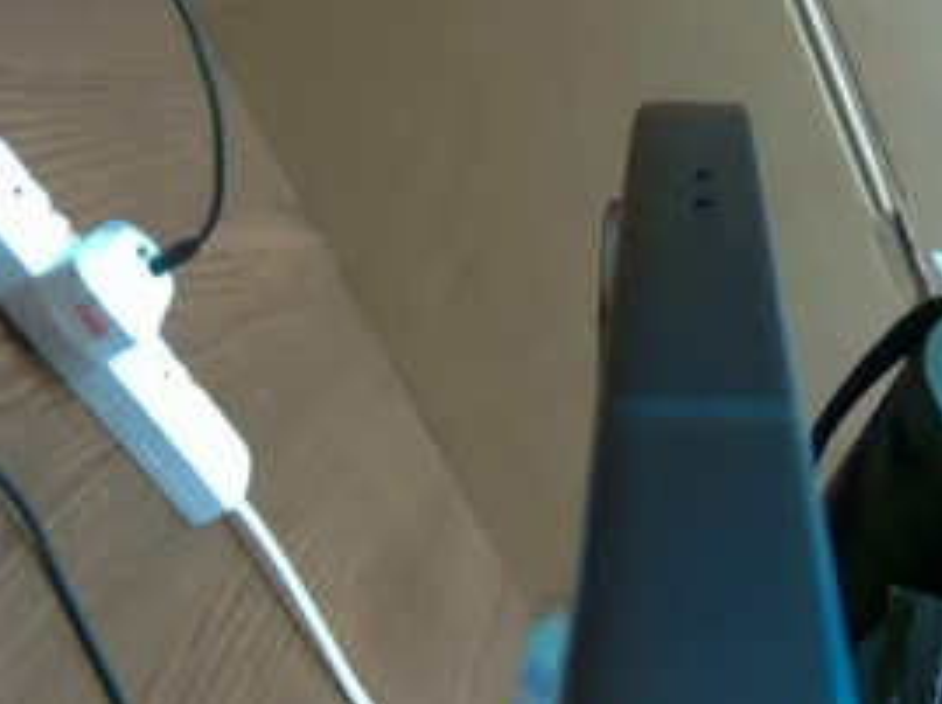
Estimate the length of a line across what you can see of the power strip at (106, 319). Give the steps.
True size ~ 6.3 cm
Endpoints: (55, 365), (158, 275)
Size in pixels = sqrt((158 - 55)**2 + (365 - 275)**2) = 137 px
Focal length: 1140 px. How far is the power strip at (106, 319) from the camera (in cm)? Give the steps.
Distance from the camera = focal length * true size / size in pixels = 1140 * 6.3 / 137 = 52.4 cm
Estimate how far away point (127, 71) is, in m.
0.74
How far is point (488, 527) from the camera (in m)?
1.06
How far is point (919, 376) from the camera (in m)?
0.22
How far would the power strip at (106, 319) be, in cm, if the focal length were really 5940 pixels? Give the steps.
Distance from the camera = focal length * true size / size in pixels = 5940 * 6.3 / 137 = 273.2 cm
